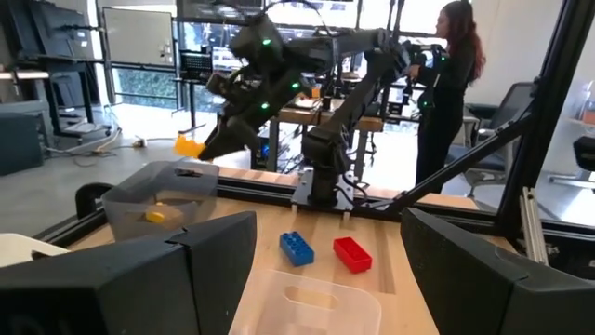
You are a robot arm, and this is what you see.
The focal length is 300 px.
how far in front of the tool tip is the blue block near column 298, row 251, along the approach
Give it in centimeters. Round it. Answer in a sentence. In the pointing direction, the distance still to close between the jaws and the blue block near column 298, row 251 is 30 cm.
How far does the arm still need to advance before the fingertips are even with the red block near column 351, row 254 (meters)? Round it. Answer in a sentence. Moving straight along its axis, the tool tip reaches the level of the red block near column 351, row 254 after 0.30 m.
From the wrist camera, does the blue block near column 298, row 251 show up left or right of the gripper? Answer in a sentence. The blue block near column 298, row 251 lies to the gripper's left.
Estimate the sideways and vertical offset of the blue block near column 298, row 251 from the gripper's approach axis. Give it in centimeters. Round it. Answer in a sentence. To line the gripper up with the blue block near column 298, row 251 in its own frame, it should move 1 cm to the left and 22 cm down.
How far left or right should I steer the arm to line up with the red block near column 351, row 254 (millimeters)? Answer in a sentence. The left-right offset of the red block near column 351, row 254 with respect to the end effector is 69 mm to the right.
